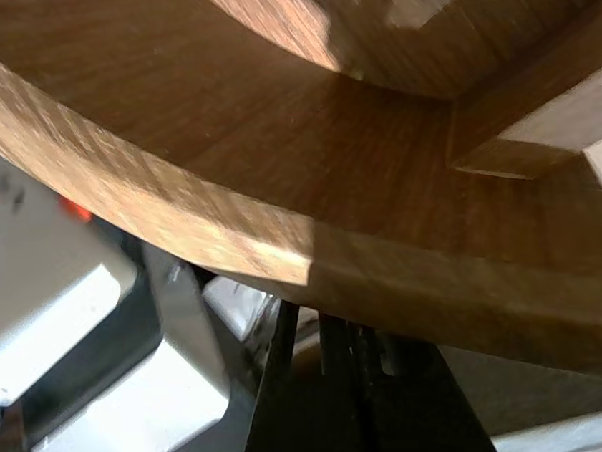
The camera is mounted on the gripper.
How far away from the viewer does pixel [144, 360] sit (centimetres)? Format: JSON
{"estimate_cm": 24.3}
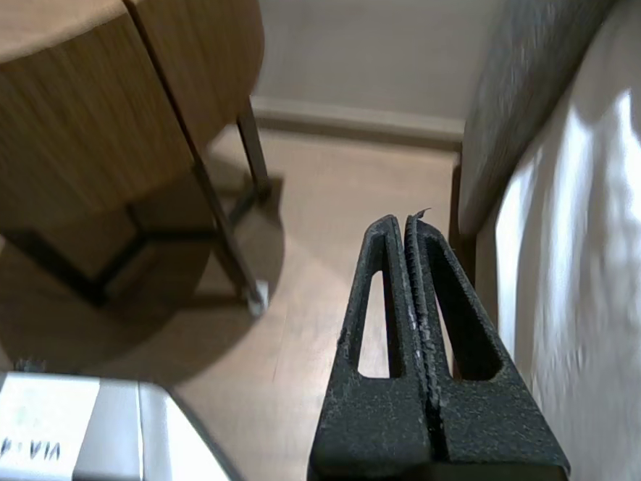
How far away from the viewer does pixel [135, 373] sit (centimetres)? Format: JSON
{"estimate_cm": 76.5}
